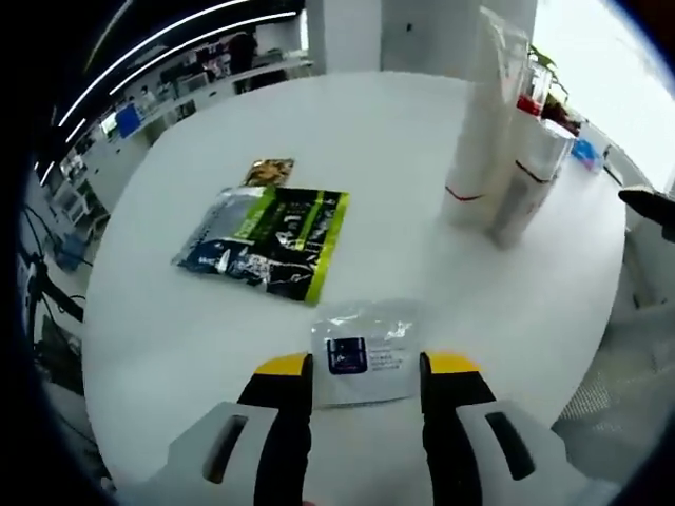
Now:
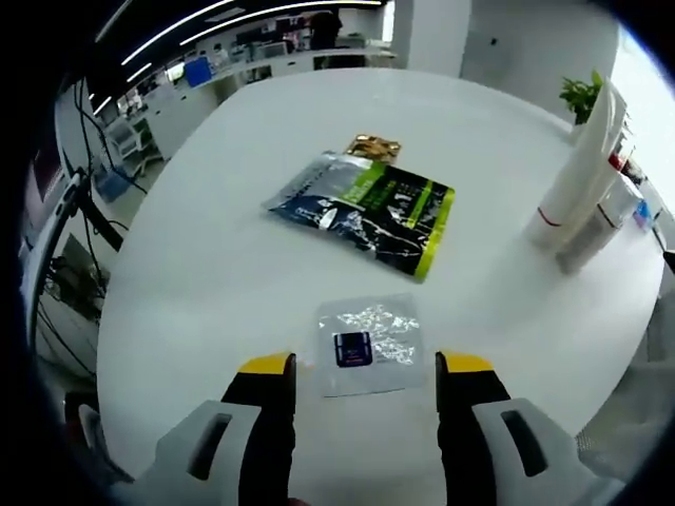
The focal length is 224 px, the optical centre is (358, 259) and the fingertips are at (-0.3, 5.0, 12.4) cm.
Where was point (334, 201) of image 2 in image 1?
[228, 241]
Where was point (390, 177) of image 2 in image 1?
[280, 200]
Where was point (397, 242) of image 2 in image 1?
[286, 270]
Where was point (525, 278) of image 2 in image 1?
[453, 262]
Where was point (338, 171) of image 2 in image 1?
[231, 208]
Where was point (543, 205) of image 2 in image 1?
[449, 181]
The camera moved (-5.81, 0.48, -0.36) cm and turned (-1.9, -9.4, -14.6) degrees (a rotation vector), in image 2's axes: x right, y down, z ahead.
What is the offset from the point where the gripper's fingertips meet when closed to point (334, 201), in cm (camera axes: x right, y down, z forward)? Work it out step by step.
In image 1: (228, 241)
Lens distortion: too large to triangulate
Depth by eye ≈ 19.8 cm
Right of the camera ≈ -2.2 cm
Down from the camera ≈ -5.3 cm
Offset = (right, down, depth) − fingertips = (-2.2, -5.3, 19.8) − (-0.3, 5.0, 12.4) = (-1.9, -10.3, 7.4) cm
Is that point where the fingertips would close? no
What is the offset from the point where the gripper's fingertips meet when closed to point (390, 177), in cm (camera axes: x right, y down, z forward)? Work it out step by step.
In image 1: (280, 200)
Lens distortion: too large to triangulate
Depth by eye ≈ 22.1 cm
Right of the camera ≈ 3.3 cm
Down from the camera ≈ -8.6 cm
Offset = (right, down, depth) − fingertips = (3.3, -8.6, 22.1) − (-0.3, 5.0, 12.4) = (3.6, -13.6, 9.7) cm
Is that point where the fingertips would close? no
